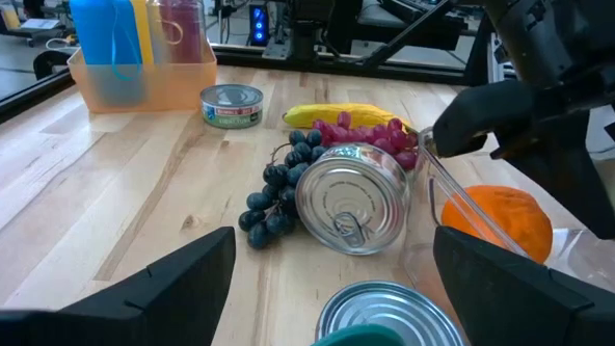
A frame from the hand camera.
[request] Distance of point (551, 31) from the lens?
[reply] Roughly 19.9 cm.
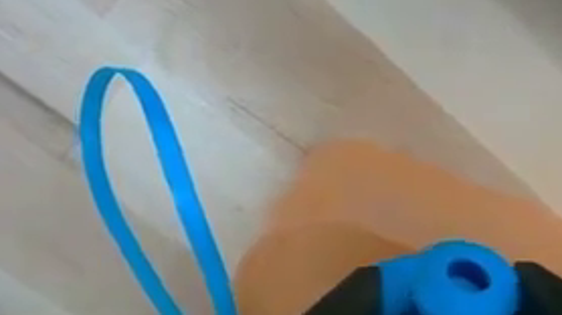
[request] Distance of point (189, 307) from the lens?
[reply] Roughly 22.2 cm.
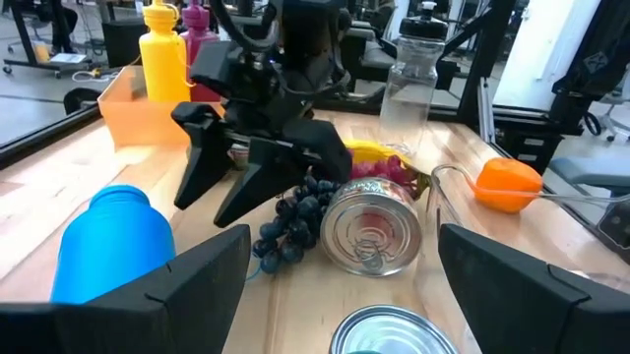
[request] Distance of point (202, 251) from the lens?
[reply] Roughly 8.2 cm.
